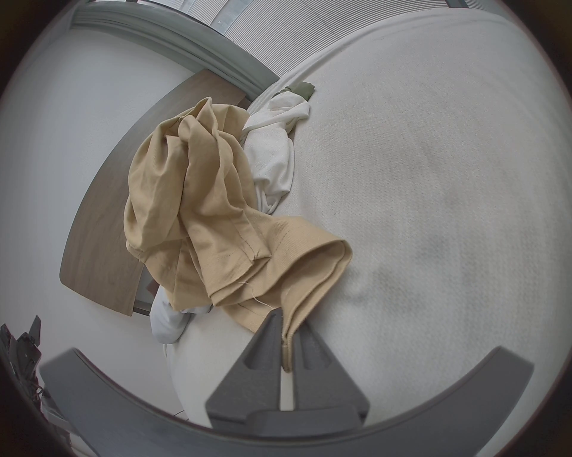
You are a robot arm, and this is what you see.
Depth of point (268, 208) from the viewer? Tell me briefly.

I'd say 15 centimetres.

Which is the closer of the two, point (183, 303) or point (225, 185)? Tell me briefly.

The closer one is point (225, 185).

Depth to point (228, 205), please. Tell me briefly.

Close to 10 centimetres.

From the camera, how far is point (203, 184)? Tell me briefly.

Looks like 9 centimetres.

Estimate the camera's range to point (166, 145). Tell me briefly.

9 centimetres, roughly.

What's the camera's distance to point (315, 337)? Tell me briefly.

It's 6 centimetres away.

